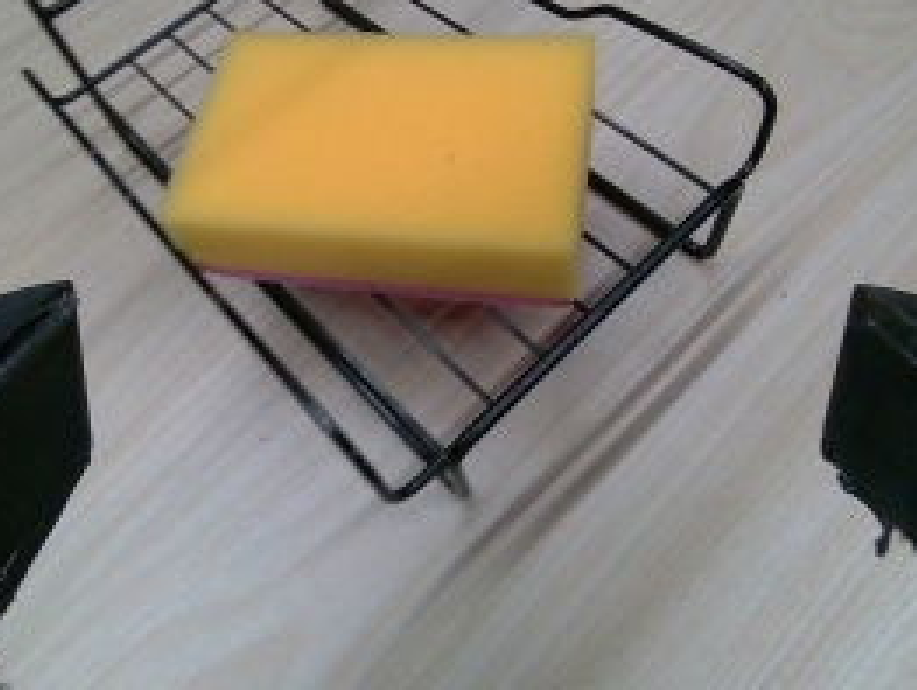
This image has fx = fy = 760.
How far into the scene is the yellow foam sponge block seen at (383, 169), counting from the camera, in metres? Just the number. 0.198
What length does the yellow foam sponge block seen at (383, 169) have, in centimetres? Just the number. 10.9
